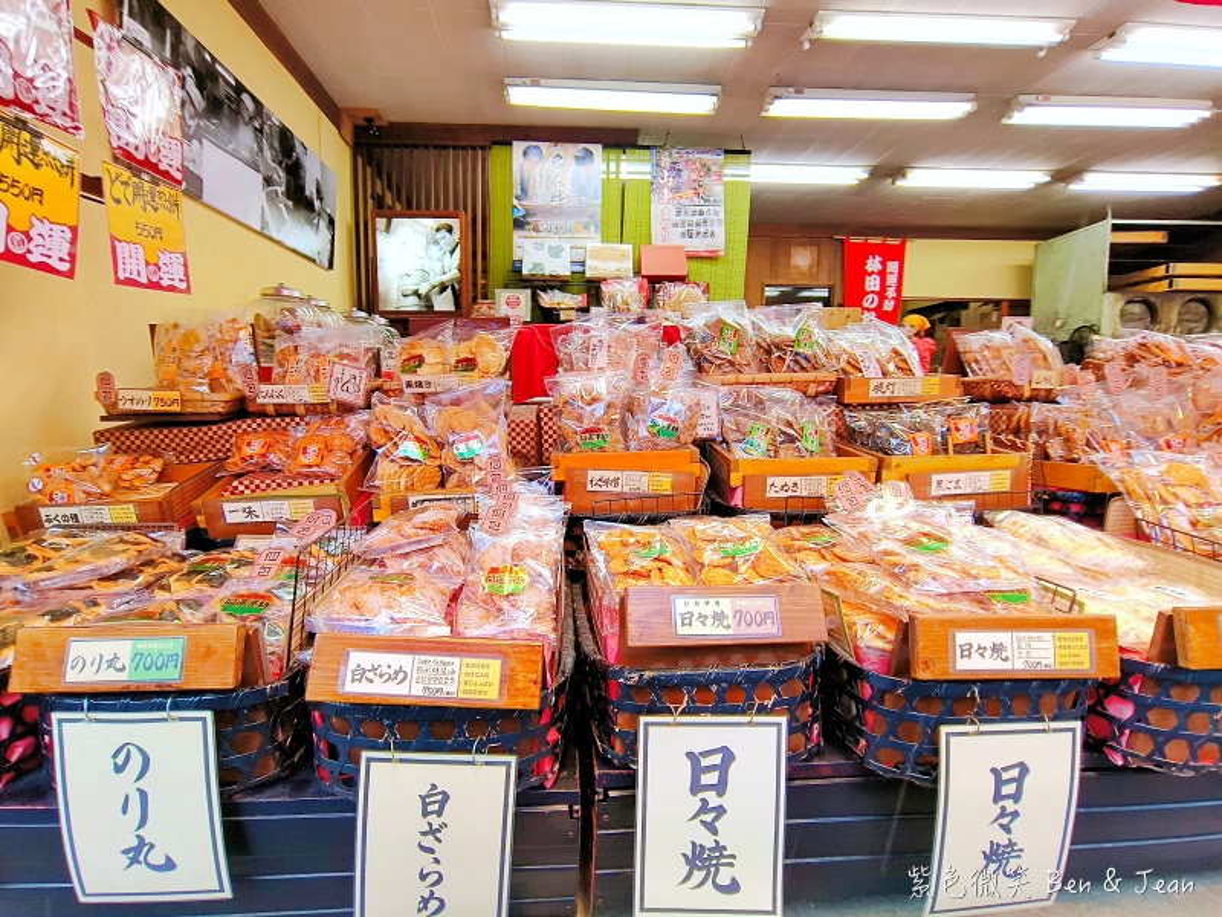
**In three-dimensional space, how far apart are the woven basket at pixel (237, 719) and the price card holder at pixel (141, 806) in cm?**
That's roughly 18 cm.

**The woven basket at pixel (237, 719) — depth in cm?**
Approximately 108 cm.

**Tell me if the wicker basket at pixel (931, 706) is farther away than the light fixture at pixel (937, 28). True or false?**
false

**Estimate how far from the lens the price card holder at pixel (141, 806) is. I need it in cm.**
Roughly 106 cm from the viewpoint.

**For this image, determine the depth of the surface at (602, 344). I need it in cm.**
I'd estimate 212 cm.

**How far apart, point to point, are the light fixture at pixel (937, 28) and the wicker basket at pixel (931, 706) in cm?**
Around 396 cm.

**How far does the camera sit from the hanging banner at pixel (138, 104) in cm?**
Close to 200 cm.

